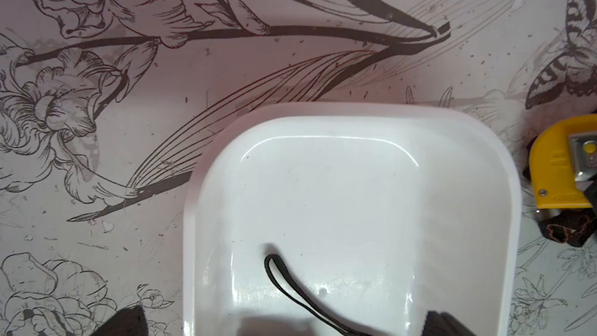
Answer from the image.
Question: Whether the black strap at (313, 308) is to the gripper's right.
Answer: Yes

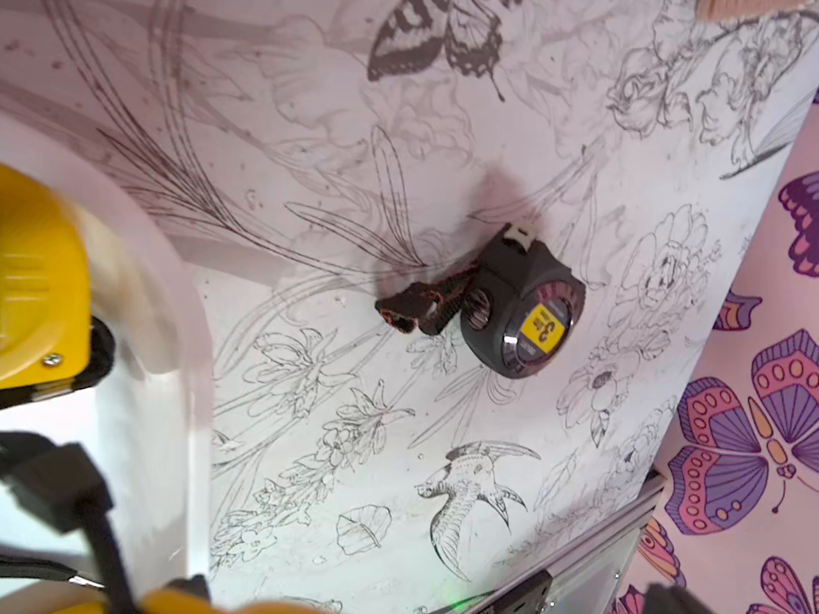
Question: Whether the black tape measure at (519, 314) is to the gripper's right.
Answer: Yes

